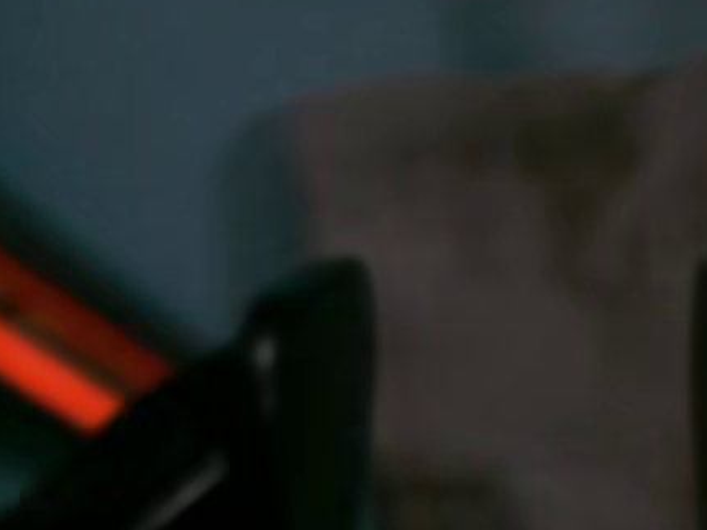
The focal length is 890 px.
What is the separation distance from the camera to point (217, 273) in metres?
0.200

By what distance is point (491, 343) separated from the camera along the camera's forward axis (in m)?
0.190

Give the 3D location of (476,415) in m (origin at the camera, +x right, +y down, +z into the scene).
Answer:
(0.027, 0.033, 0.192)

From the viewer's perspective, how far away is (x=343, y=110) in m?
0.189

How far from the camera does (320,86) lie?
191mm

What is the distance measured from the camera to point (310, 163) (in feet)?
0.628

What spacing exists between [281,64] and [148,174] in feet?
0.116

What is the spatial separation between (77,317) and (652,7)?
0.425 feet

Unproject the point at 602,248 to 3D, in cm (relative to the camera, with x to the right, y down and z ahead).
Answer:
(5.2, -0.4, 18.2)

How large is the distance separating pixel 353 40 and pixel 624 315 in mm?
77

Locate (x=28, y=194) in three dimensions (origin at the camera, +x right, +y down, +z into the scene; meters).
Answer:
(-0.063, -0.013, 0.205)

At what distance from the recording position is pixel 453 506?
0.631 feet

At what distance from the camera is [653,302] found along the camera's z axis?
181mm

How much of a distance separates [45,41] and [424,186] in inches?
3.07

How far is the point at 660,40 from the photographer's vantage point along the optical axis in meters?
0.177

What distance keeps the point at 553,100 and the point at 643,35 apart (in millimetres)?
22

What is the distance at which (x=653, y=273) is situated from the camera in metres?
0.181

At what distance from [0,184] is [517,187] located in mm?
105
